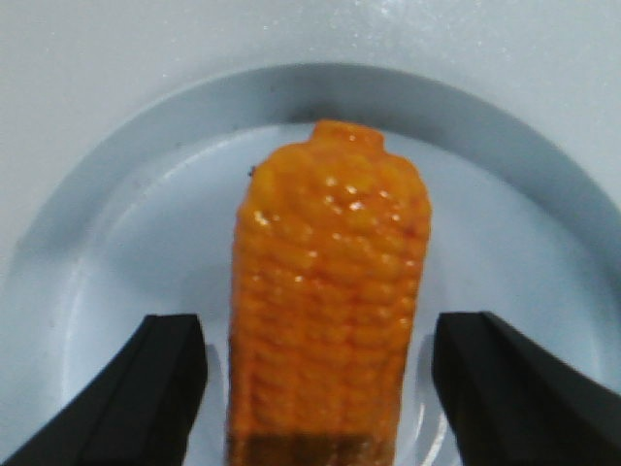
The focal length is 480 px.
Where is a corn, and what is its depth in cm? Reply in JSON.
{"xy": [335, 211], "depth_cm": 9.7}
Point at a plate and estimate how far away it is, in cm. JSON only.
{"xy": [128, 243], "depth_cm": 14.5}
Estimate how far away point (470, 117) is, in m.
0.132
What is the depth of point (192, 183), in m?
0.142
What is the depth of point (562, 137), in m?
0.132
